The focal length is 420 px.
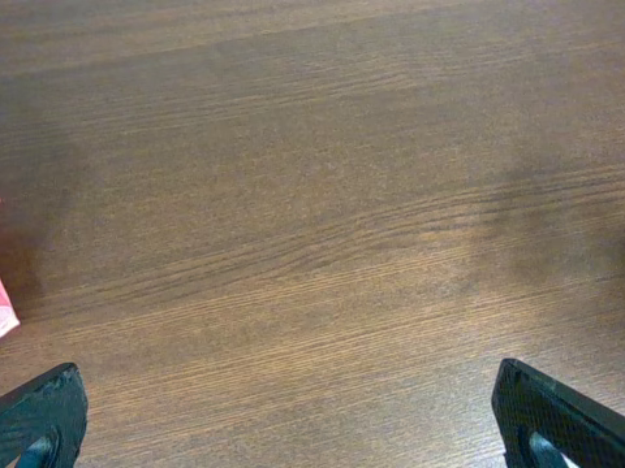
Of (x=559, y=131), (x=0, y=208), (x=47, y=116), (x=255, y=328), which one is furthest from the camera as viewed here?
(x=559, y=131)

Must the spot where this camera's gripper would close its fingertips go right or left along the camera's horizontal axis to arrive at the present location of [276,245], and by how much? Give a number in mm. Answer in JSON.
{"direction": "left", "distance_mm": 26}

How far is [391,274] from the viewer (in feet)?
1.17

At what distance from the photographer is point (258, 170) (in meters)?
0.39

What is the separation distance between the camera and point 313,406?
312 mm

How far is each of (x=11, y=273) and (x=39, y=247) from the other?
0.097ft

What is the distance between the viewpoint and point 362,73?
1.476ft

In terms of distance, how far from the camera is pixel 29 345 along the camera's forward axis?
1.026 feet

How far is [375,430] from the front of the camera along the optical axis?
0.31 m

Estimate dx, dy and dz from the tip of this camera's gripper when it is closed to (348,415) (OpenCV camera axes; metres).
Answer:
(0.031, 0.099, 0.216)

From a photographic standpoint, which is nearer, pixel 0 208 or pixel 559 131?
pixel 0 208

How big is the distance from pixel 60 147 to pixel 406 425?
387 mm

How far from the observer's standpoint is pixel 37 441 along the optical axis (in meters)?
0.08

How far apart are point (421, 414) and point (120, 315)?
24.2 cm

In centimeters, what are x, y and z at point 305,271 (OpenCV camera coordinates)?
(-0.6, 3.1, 35.4)

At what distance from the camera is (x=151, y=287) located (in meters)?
0.34

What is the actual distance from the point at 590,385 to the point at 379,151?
10.18 inches

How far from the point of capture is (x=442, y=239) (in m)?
0.37

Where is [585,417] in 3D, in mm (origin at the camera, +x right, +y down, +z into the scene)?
(44, 30, 70)

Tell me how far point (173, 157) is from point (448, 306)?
277 mm

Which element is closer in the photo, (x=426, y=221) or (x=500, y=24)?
(x=426, y=221)

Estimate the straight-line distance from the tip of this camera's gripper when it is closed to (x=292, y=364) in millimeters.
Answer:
237

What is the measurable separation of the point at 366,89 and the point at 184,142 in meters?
0.19

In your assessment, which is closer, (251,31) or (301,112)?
(301,112)

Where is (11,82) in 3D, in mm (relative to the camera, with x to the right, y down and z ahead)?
(-309, -156, 416)

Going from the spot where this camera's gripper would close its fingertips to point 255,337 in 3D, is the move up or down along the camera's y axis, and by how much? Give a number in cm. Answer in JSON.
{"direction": "down", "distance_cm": 4.7}

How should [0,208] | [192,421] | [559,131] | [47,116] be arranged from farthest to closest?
[559,131] > [47,116] > [0,208] > [192,421]
